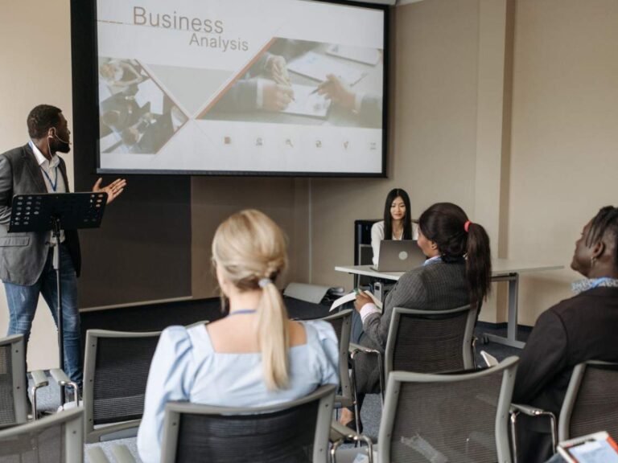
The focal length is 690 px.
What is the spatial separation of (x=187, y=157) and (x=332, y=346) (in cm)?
380

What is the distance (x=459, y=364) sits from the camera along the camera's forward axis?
2.84 meters

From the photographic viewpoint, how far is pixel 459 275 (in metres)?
2.79

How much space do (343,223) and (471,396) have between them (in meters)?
5.51

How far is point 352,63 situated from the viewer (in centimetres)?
609

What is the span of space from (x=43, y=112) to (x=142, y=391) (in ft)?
6.37

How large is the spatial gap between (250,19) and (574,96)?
263cm

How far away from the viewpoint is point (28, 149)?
142 inches

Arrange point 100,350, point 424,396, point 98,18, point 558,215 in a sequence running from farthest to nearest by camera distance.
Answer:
point 558,215
point 98,18
point 100,350
point 424,396

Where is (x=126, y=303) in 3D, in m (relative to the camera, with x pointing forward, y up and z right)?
(6.76, -0.71, -1.80)

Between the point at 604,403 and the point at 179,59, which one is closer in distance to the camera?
the point at 604,403

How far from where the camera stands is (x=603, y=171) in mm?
5360

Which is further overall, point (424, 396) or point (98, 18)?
point (98, 18)

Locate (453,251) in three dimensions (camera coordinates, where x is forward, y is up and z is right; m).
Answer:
(2.79, -0.08, 0.58)

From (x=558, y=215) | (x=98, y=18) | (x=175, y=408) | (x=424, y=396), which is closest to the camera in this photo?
(x=175, y=408)

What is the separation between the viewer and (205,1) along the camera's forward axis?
518 cm

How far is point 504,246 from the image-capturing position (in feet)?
19.6

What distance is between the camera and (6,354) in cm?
203

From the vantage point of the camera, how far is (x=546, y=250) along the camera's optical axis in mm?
5718

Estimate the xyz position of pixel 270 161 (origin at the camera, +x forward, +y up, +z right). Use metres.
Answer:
(5.74, 0.58, -0.32)

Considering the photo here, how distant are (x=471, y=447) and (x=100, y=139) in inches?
146

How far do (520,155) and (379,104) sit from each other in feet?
4.40

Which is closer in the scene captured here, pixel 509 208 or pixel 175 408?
pixel 175 408
